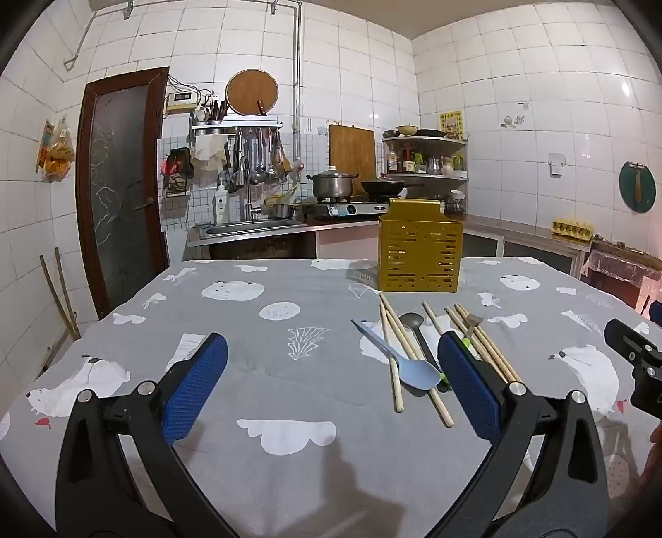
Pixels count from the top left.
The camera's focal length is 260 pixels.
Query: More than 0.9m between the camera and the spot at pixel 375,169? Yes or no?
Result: Yes.
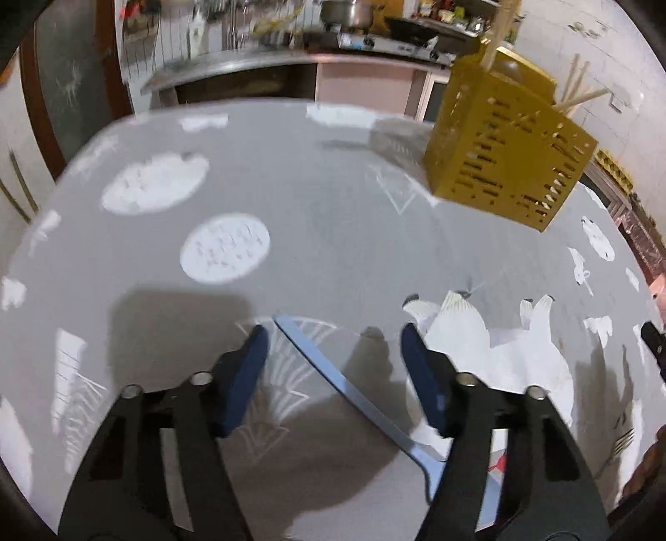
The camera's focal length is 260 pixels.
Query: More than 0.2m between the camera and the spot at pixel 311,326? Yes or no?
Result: No.
